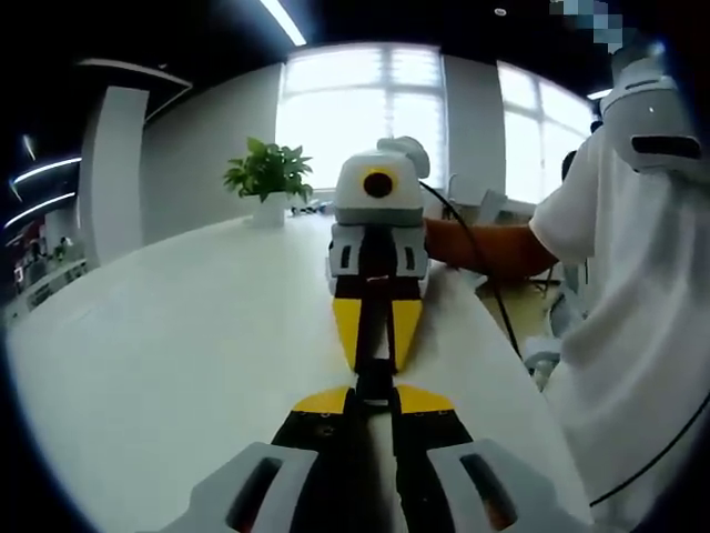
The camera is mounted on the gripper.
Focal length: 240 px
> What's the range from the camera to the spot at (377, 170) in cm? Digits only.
17.9
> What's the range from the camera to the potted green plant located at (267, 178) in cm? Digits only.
74.6
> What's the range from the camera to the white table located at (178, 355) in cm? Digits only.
14.3
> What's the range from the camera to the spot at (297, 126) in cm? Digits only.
200.4
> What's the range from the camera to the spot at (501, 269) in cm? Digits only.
30.7
